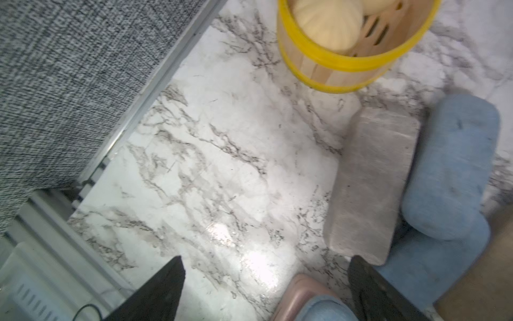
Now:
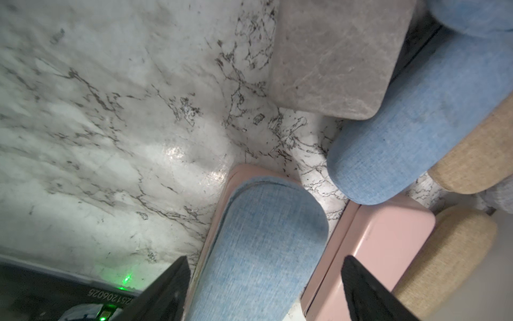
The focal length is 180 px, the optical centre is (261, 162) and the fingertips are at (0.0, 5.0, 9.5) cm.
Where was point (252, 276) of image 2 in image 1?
out of view
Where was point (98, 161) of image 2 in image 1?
[223, 255]
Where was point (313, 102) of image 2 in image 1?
[348, 252]
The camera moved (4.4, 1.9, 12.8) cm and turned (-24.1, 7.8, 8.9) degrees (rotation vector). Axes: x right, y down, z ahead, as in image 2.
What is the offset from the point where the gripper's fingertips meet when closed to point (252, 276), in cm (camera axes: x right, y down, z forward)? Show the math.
Match in image 1: out of view, so can't triangulate
Depth by eye ≈ 9.6 cm
Right of the camera ≈ -0.4 cm
Down from the camera ≈ 5.7 cm
From the fingertips = (right, down, depth) − fingertips = (-0.4, 5.7, 9.6) − (0.0, 5.0, 9.5) = (-0.4, 0.7, 0.1) cm
Between the fingers? yes
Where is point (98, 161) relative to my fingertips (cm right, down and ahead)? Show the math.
Match in image 1: (223, 255)
Lens distortion: small
Corrected for the turn = (223, 255) rotated by (24.1, -7.8, -8.9) degrees = (211, 180)
Shift in x = 211 − 98 = 113 px
Pixels from centre = 211 − 261 = -50 px
Depth = (focal length × move right − pixels from centre × move ahead) ÷ shift = (180 × 4.4 − (-50) × 12.8) ÷ 113 = (792 − (-640)) ÷ 113 = 1432 ÷ 113 = 12.7 cm
Right of the camera = (x − centre x) × depth ÷ focal length = (98 − 261) × 12.7 ÷ 180 = -11.5 cm
Down from the camera = (y − centre y) × depth ÷ focal length = (161 − 162) × 12.7 ÷ 180 = -0.1 cm
From the fingertips = (right, down, depth) − fingertips = (-11.5, -0.1, 12.7) − (0.0, 5.0, 9.5) = (-11.5, -5.1, 3.2) cm
Between the fingers? no
